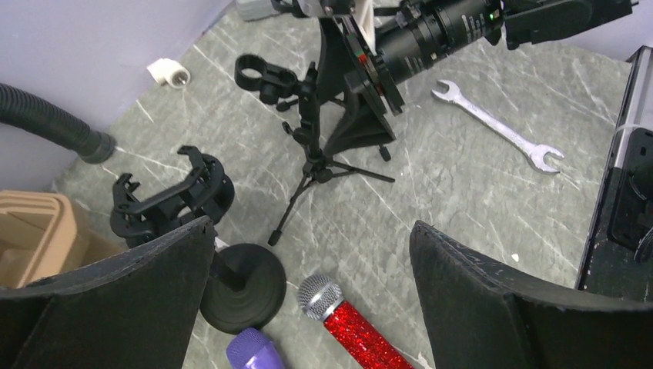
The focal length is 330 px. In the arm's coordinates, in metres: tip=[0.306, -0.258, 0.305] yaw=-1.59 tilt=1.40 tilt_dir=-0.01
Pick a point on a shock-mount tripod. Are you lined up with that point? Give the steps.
Shock-mount tripod: pixel (277, 84)
Going straight down, the gripper lands at: (332, 312)
Offset right in the image ≈ -0.042 m
Offset up in the image ≈ 0.168 m
Image right, in the arm's axes = (cos(yaw), sin(yaw)) = (cos(-1.59), sin(-1.59)) = (-0.019, -1.000)
Image up, in the arm's axes = (-sin(yaw), cos(yaw)) = (1.000, -0.019)
Move = offset right × image right + offset up × image up = -0.042 × (-0.019, -1.000) + 0.168 × (1.000, -0.019) = (0.169, 0.039) m
Goal = tip + move = (0.306, -0.258) + (0.169, 0.039) = (0.475, -0.219) m
Length of the move = √(0.169² + 0.039²) = 0.173 m
Lined up (within 0.02 m)? 0.173 ≥ 0.02, so no
